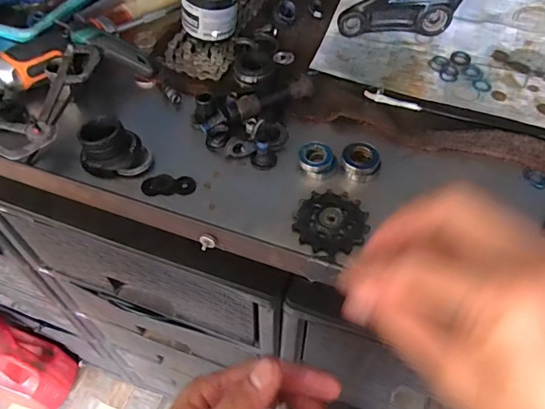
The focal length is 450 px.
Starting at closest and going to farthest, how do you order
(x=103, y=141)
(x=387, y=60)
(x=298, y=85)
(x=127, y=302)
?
(x=103, y=141), (x=298, y=85), (x=387, y=60), (x=127, y=302)

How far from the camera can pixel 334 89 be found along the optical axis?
0.406 metres

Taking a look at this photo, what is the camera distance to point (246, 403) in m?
0.245

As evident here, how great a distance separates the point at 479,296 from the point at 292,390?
0.142 m

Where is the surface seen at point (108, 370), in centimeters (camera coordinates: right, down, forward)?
(-41.6, 42.4, 112.0)

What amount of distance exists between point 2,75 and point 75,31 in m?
0.073

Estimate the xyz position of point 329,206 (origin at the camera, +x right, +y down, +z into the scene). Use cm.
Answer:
(4.2, 0.3, 33.3)

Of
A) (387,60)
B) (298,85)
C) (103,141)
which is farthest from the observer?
(387,60)

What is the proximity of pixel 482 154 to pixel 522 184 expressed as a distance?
0.129 feet

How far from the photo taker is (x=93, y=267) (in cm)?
54.3

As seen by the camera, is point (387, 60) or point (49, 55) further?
point (387, 60)

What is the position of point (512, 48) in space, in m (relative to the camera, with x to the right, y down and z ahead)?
(0.237, -0.153, 0.458)

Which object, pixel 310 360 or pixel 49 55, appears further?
pixel 310 360

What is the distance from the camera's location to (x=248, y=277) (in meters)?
0.432

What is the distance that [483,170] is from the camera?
0.367m

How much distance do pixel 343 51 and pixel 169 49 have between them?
169 millimetres

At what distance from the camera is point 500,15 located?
487 mm

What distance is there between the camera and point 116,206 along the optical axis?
0.325m

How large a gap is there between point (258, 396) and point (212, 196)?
6.22 inches

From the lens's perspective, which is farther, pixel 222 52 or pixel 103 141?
pixel 222 52

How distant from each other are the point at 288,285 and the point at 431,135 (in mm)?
183

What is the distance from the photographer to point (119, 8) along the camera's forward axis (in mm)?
466

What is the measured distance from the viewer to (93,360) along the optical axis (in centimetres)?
112.0
